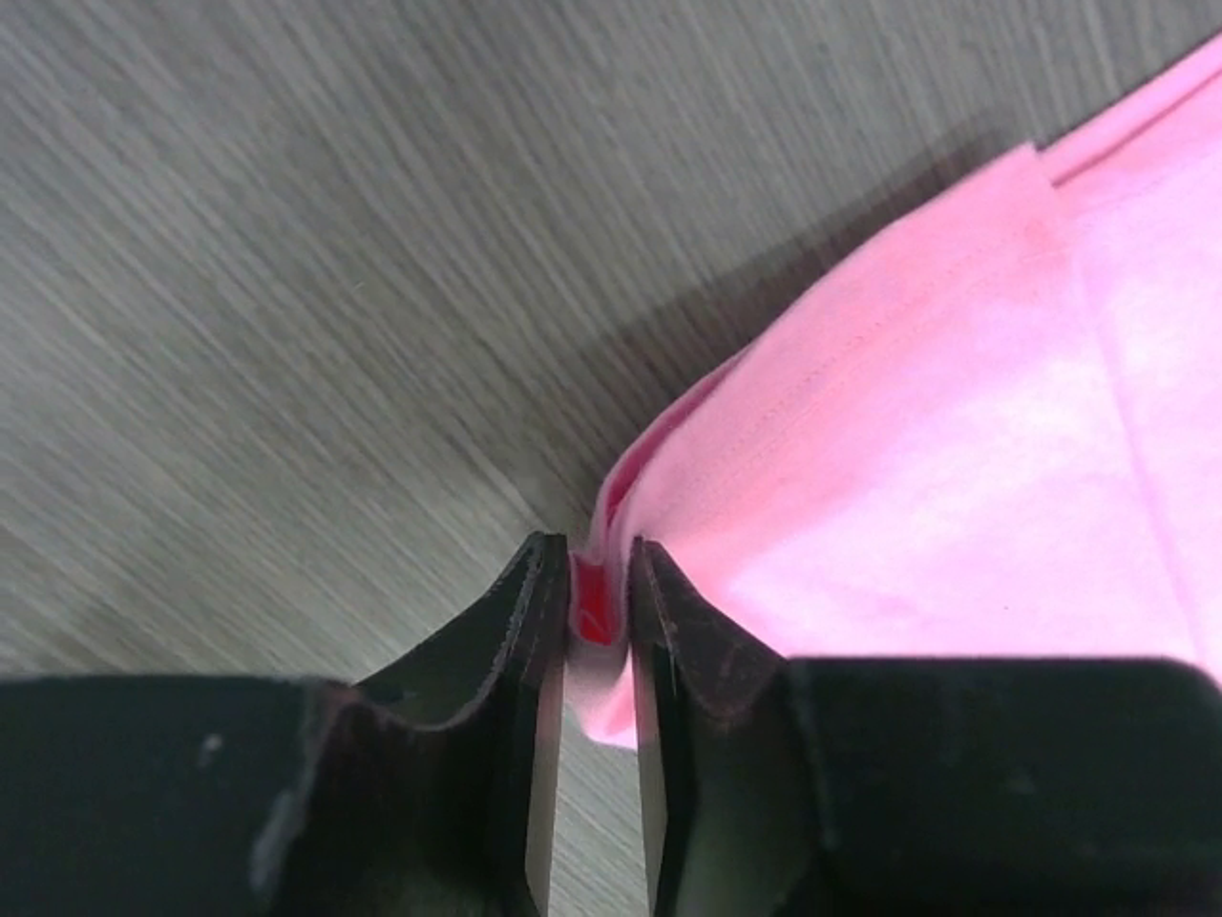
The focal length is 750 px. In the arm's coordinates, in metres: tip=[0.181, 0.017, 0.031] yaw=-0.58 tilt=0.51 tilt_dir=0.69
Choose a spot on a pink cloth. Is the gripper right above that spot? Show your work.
Pink cloth: at (961, 459)
Spot straight below the gripper: (582, 510)
Offset right in the picture ≈ 0.087 m
Offset up in the picture ≈ 0.010 m
Picture right, in the arm's axes = (cos(yaw), sin(yaw)) = (cos(-0.58), sin(-0.58)) = (0.836, -0.548)
Picture up, in the arm's axes = (-sin(yaw), cos(yaw)) = (0.548, 0.836)
Move = offset right × picture right + offset up × picture up = 0.087 × (0.836, -0.548) + 0.010 × (0.548, 0.836) = (0.078, -0.039) m
Goal = tip + move = (0.181, 0.017) + (0.078, -0.039) = (0.259, -0.022) m
Distance to move = √(0.078² + (-0.039)²) = 0.087 m
Lined up (within 0.02 m)? 0.087 ≥ 0.02, so no
